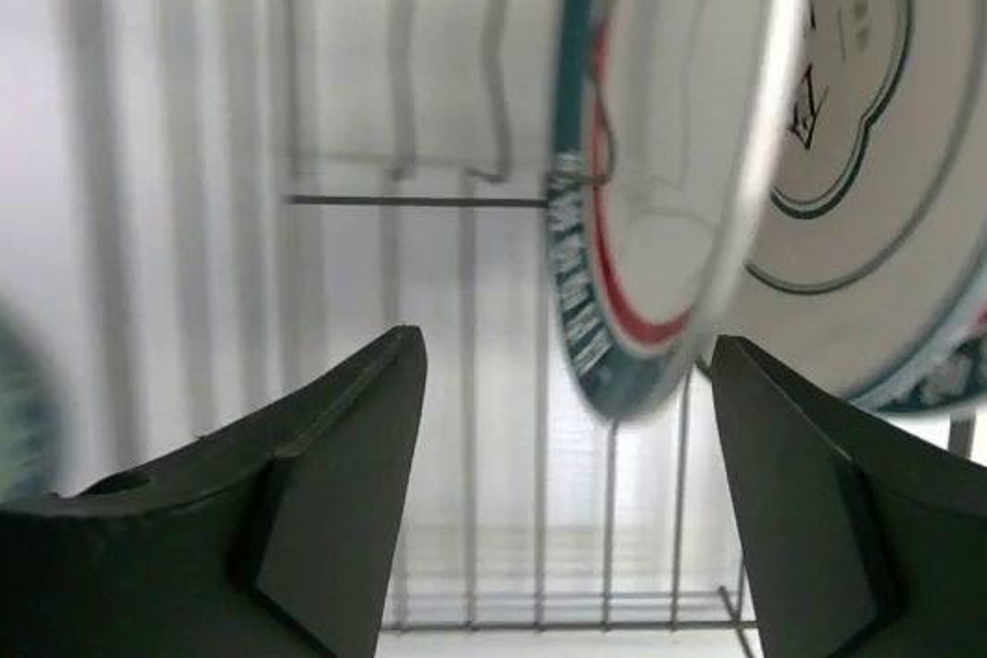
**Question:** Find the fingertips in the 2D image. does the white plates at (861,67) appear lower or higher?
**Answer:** higher

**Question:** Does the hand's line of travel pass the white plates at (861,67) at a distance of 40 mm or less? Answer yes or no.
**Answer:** no

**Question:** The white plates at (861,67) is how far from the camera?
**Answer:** about 180 mm

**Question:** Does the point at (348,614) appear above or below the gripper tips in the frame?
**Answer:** below

